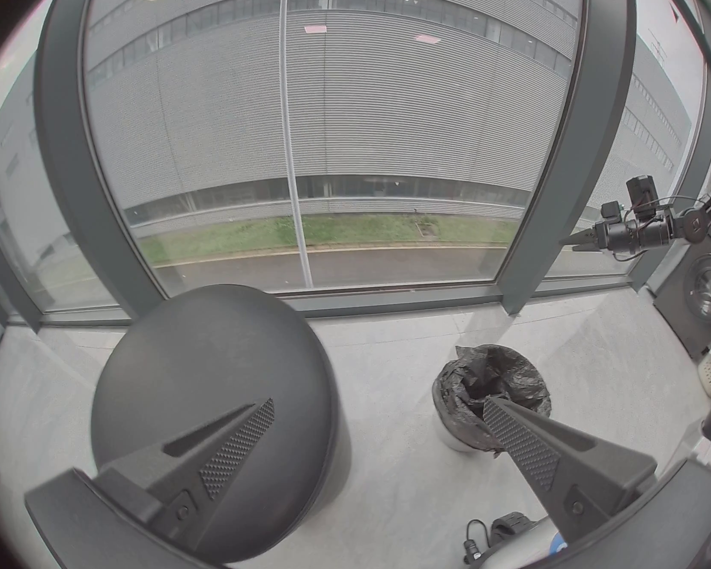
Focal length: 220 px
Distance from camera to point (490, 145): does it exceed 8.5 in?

Yes

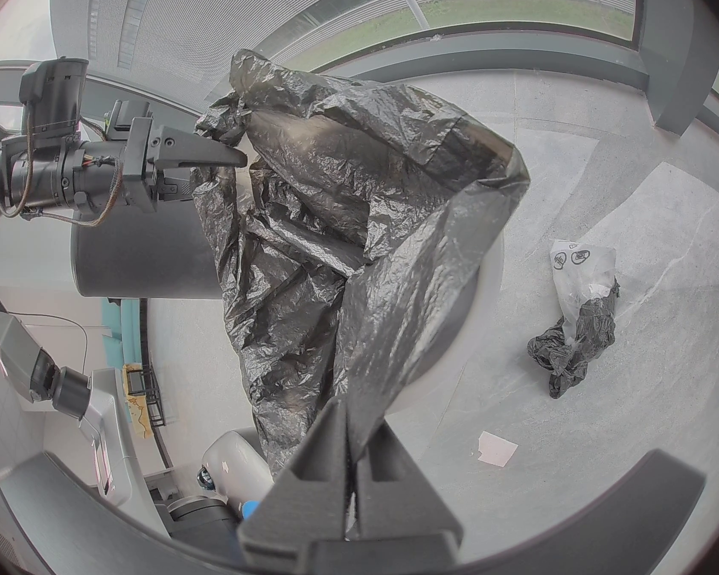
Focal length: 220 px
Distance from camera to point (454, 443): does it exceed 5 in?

Yes

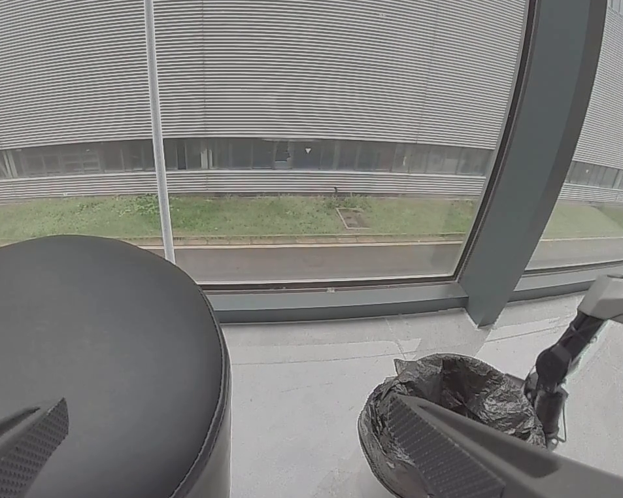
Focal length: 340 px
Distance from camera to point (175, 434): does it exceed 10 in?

No

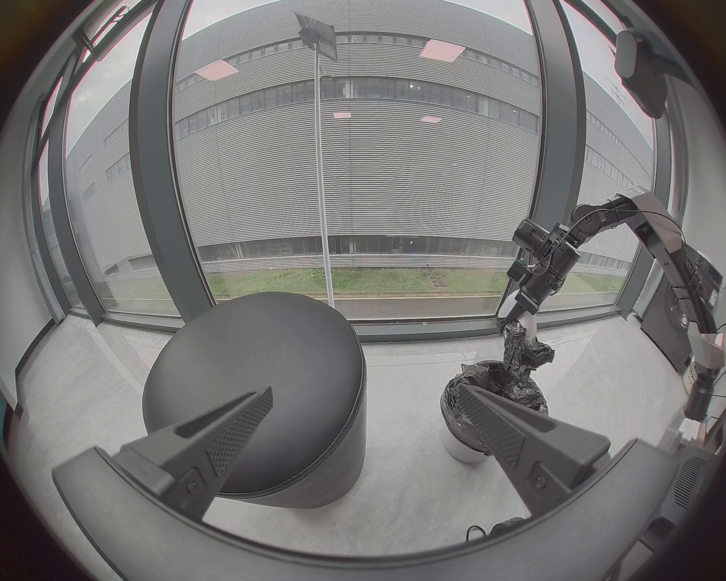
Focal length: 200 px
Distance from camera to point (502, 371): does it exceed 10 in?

Yes

